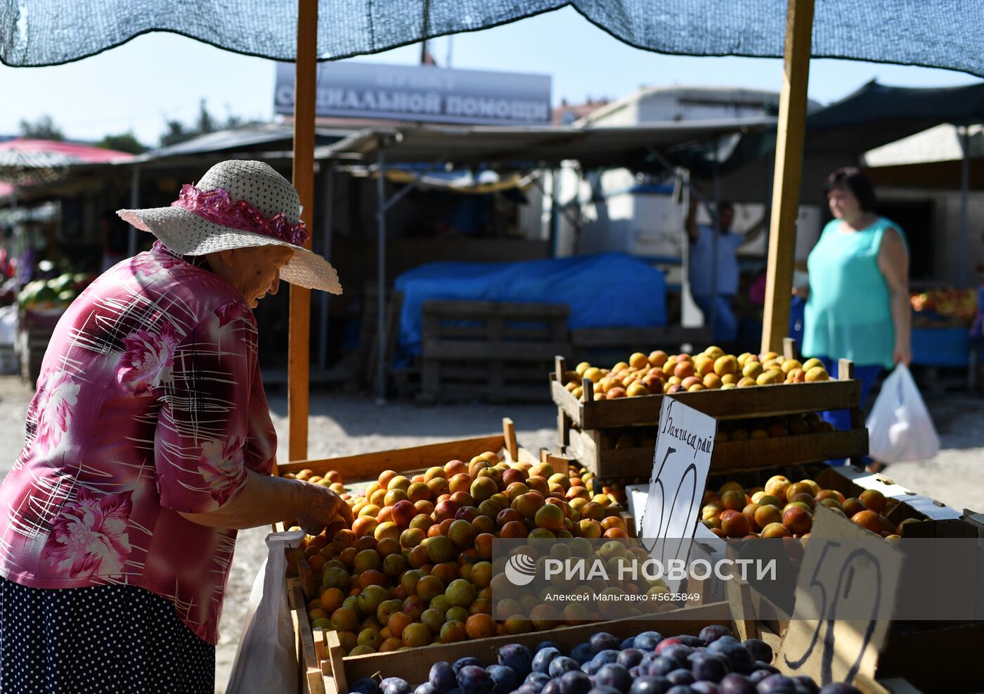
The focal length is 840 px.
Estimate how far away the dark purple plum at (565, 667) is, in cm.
161.9
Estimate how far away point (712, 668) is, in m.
1.431
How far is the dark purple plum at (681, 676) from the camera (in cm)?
140.8
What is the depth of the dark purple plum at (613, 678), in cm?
148.1
